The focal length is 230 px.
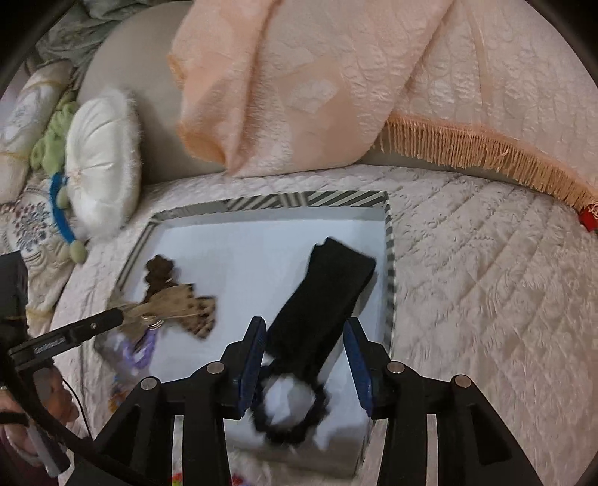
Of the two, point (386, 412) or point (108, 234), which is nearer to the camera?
point (386, 412)

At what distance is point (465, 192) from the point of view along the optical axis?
0.21 m

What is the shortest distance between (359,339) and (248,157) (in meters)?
0.32

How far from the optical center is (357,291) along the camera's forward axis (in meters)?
0.16

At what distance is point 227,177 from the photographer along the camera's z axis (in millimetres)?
369

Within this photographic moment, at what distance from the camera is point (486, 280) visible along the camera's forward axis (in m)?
0.15

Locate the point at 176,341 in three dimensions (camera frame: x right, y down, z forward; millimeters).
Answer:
(-129, 80, 206)

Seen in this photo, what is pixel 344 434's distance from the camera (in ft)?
0.42

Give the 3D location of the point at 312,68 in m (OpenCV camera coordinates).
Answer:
(0.013, -0.220, 0.187)

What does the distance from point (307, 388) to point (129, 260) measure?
288 millimetres

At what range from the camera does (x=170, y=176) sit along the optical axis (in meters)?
0.47

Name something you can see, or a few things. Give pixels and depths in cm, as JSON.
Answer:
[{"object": "headband", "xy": [325, 295], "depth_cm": 15.7}]

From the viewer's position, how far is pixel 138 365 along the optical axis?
0.20 m

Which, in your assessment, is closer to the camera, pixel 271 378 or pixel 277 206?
pixel 271 378

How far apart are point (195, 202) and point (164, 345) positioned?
9.68 inches

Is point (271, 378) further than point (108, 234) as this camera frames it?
No

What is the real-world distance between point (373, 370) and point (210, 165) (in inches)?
18.21

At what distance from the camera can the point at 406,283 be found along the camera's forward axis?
0.592ft
